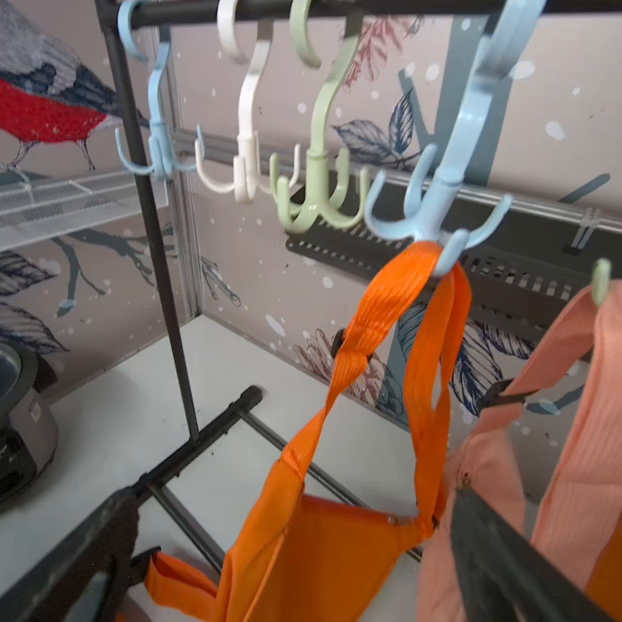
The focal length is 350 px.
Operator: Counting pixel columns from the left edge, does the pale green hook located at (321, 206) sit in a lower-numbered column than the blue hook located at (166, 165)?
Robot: no
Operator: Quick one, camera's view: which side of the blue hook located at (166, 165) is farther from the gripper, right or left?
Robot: left
